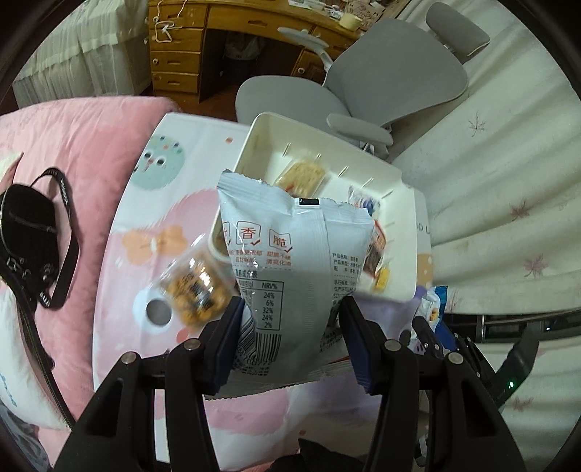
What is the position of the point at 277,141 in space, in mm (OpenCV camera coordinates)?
(-22, -188, 369)

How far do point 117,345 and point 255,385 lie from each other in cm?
28.8

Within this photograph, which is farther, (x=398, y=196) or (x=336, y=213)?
(x=398, y=196)

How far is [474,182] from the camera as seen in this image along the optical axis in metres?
0.38

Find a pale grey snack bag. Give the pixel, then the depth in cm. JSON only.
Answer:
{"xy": [287, 261], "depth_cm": 9.8}

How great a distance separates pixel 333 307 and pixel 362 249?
34 millimetres

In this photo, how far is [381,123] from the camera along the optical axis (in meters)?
0.59

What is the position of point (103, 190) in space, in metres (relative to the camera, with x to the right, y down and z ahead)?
(-0.445, -0.132, 0.385)

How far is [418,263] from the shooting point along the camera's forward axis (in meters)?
0.45

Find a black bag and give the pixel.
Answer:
(29,232)

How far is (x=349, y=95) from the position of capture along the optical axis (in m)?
0.69

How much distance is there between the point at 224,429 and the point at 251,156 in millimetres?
462

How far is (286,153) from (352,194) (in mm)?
152

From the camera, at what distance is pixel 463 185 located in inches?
16.43

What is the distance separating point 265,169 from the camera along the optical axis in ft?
1.25

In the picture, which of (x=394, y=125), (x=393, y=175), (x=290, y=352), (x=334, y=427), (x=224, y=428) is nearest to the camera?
(x=290, y=352)

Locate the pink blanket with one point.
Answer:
(91, 145)

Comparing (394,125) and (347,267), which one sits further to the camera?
(394,125)

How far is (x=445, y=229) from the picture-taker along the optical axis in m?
0.45

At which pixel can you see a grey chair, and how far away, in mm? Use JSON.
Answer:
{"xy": [392, 72], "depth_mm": 512}

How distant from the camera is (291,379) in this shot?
106 mm
